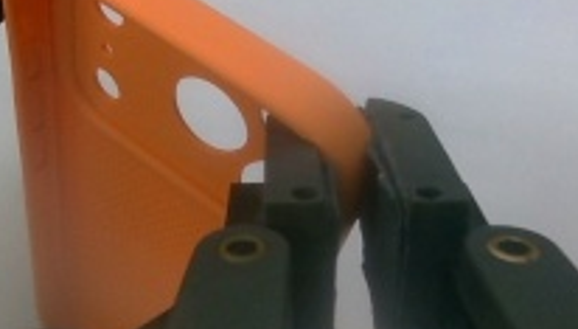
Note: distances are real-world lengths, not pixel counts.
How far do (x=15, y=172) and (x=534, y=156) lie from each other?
313 mm

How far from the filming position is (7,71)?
47.5 cm

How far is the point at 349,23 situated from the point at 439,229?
319mm

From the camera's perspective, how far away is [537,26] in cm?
33.0

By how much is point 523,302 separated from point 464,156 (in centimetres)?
24.4

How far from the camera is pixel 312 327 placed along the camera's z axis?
0.267 feet

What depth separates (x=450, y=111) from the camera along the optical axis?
1.035 feet

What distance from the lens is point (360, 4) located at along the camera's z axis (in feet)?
1.278

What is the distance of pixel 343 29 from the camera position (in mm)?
380

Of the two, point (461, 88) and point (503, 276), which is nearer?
point (503, 276)

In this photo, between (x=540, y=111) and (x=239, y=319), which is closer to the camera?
(x=239, y=319)

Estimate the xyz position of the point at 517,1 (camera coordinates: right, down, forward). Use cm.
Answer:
(13.2, -9.4, 34.6)

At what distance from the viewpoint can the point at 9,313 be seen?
0.327 meters

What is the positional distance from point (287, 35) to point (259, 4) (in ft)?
0.156

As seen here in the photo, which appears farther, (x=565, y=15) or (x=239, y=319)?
(x=565, y=15)

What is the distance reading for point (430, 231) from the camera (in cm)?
7.7

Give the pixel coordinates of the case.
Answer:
(124, 184)

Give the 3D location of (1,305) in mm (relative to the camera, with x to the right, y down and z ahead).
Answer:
(-154, 74, 331)
